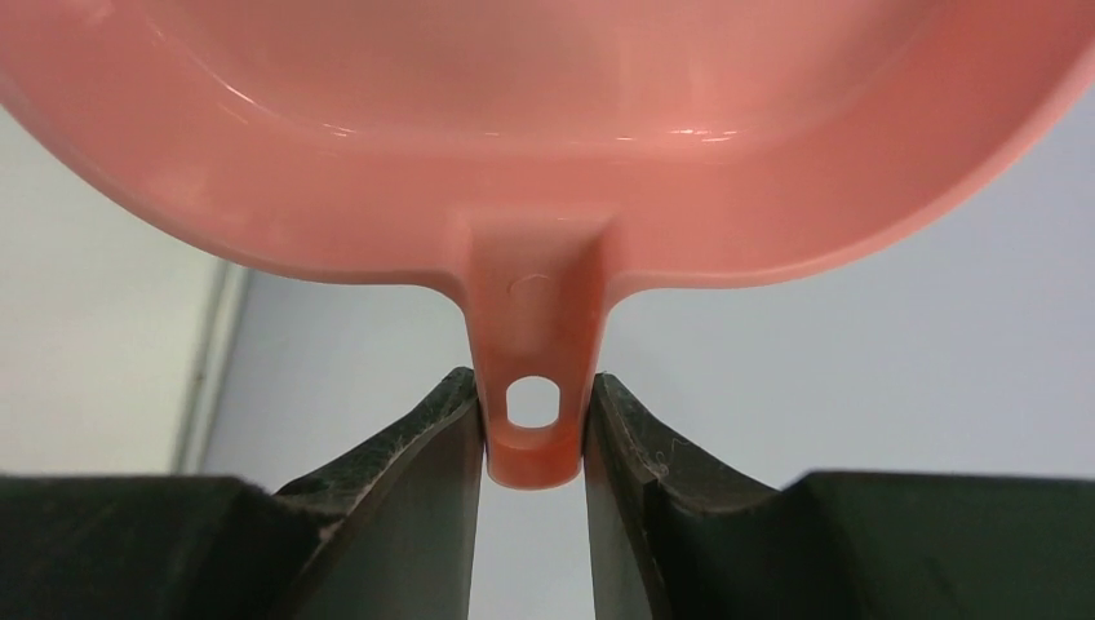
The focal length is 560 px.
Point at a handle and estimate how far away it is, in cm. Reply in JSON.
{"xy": [533, 278], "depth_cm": 10.8}
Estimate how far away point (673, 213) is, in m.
0.106
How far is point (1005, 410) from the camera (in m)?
0.488
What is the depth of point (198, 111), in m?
0.097
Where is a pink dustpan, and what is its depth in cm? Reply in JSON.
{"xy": [533, 155], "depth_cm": 11.2}
